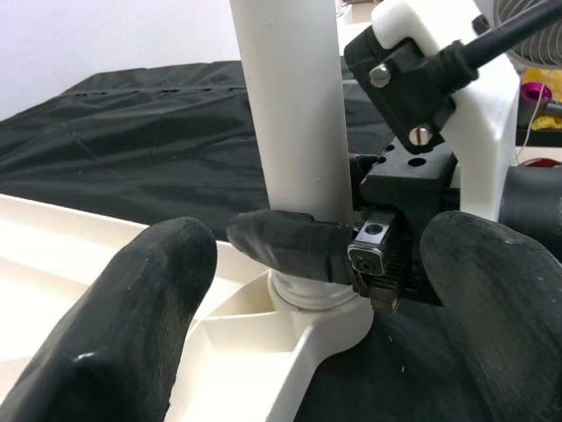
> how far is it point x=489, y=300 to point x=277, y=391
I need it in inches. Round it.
5 inches
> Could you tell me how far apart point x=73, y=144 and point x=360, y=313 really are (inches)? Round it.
16 inches
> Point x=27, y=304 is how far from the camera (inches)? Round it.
10 inches
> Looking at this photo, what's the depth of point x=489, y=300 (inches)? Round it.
3 inches
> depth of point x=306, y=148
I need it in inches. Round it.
6 inches
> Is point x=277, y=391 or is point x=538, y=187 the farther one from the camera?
Point x=277, y=391
